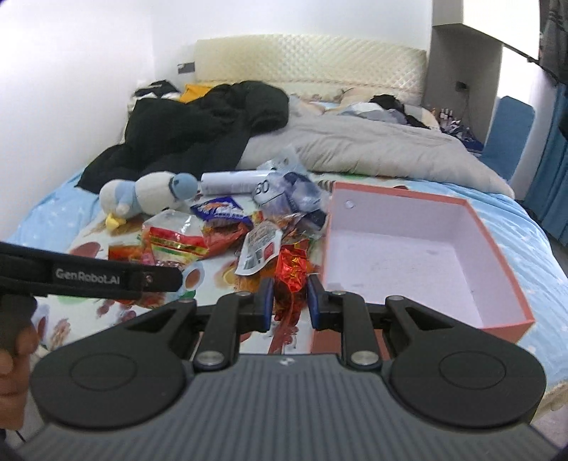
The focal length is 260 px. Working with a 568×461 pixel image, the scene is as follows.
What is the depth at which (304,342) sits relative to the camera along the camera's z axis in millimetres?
355

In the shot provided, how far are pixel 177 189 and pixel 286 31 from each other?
1.771 meters

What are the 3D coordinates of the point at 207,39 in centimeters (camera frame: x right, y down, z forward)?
(-62.8, -141.4, 164.5)

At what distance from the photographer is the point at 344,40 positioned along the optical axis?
5.180ft

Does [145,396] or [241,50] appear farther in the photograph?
[241,50]

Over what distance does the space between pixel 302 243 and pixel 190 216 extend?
0.284 meters

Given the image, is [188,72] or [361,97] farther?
[188,72]

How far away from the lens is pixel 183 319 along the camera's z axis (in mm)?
74

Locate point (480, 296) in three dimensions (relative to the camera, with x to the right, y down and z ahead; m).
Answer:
(0.350, 0.140, 0.370)

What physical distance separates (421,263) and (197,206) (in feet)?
1.754

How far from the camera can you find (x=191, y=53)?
1780 mm

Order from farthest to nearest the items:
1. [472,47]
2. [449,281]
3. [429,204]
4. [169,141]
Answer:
1. [472,47]
2. [169,141]
3. [429,204]
4. [449,281]

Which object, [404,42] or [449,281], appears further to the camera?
[404,42]

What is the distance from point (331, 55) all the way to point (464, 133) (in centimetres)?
117.2

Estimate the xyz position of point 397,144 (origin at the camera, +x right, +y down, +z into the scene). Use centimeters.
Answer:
(39.5, -27.3, 86.8)

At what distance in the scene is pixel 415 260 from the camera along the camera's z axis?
49.6 cm

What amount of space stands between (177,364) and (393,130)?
1.189 meters

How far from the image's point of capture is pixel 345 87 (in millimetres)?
1763

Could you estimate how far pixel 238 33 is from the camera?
5.503 ft

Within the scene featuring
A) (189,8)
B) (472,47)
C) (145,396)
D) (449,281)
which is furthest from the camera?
(189,8)

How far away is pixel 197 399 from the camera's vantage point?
0.137 ft

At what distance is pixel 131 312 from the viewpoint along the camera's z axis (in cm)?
37.0

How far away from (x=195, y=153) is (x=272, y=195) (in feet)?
1.055
